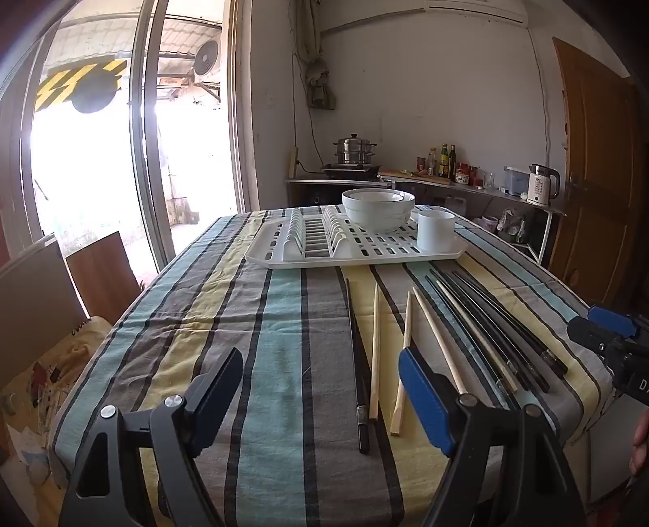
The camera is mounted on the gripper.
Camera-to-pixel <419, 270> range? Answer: 36 cm
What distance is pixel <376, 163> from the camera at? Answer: 174 cm
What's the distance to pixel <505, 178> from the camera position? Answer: 127 cm
